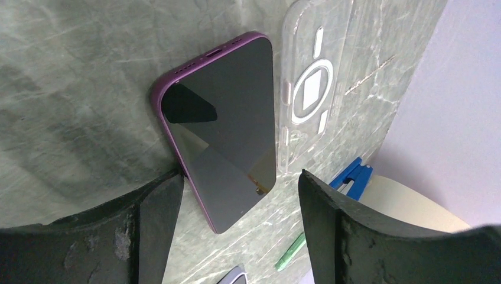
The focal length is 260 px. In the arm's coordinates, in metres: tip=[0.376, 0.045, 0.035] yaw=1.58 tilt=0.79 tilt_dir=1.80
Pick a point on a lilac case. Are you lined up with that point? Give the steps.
Lilac case: at (220, 51)
Going straight down, the gripper lands at: (220, 158)
Gap right in the image ≈ 0.007 m
Gap up in the image ≈ 0.065 m
Image right, in the arm's axes = (cos(yaw), sin(yaw)) = (cos(1.58), sin(1.58)) = (-0.009, 1.000)
Image up, in the arm's axes = (-sin(yaw), cos(yaw)) = (-1.000, -0.009)
Move = gap right * image right + gap up * image up = 0.007 * (-0.009, 1.000) + 0.065 * (-1.000, -0.009) = (-0.065, 0.006) m
Goal = tip + move = (0.376, 0.045) + (-0.065, 0.006) = (0.311, 0.051) m
Length of the move = sqrt((-0.065)^2 + 0.006^2) = 0.065 m
Lined up (within 0.02 m)? 0.065 >= 0.02, so no
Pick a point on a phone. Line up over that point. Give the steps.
Phone: at (212, 94)
Going straight down, the gripper lands at: (220, 158)
Gap right in the image ≈ -0.002 m
Gap up in the image ≈ 0.047 m
Image right, in the arm's axes = (cos(yaw), sin(yaw)) = (cos(1.58), sin(1.58)) = (-0.009, 1.000)
Image up, in the arm's axes = (-sin(yaw), cos(yaw)) = (-1.000, -0.009)
Move = gap right * image right + gap up * image up = -0.002 * (-0.009, 1.000) + 0.047 * (-1.000, -0.009) = (-0.047, -0.002) m
Goal = tip + move = (0.376, 0.045) + (-0.047, -0.002) = (0.329, 0.043) m
Length of the move = sqrt((-0.047)^2 + (-0.002)^2) = 0.047 m
Lined up already (within 0.02 m)? 0.047 >= 0.02, so no
